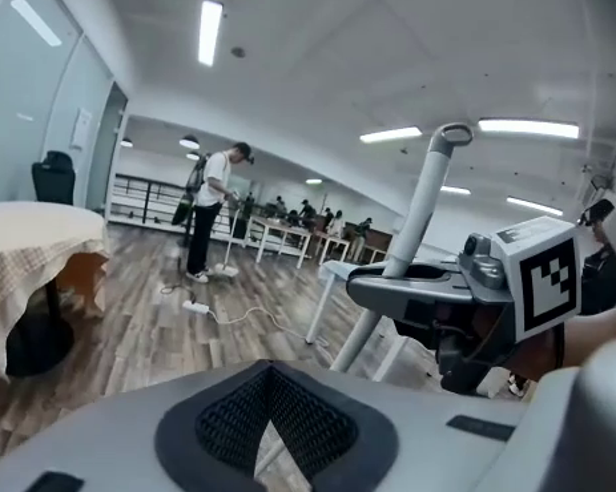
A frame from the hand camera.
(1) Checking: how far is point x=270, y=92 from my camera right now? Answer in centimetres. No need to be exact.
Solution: About 359 cm
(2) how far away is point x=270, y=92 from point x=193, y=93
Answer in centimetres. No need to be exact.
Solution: About 153 cm
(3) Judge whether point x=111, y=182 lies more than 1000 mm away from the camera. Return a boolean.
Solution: True
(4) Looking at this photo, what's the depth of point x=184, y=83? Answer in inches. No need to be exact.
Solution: About 108 in
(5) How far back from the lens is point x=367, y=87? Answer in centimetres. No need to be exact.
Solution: About 307 cm
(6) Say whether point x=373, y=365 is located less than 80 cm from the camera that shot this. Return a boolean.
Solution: False
